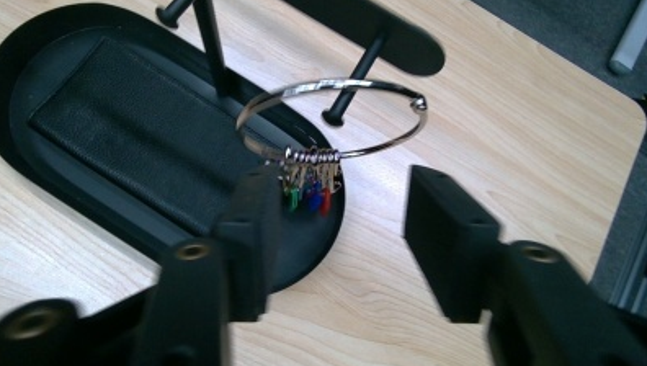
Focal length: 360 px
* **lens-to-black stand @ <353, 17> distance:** 13.7 cm
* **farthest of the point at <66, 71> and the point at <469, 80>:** the point at <469, 80>
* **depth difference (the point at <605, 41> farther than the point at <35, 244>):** 93.7 cm
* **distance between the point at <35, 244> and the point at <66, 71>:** 14.5 cm
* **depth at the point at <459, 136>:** 33.8 cm
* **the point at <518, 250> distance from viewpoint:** 7.1 cm
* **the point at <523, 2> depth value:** 117.8 cm
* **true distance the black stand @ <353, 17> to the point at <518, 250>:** 10.5 cm
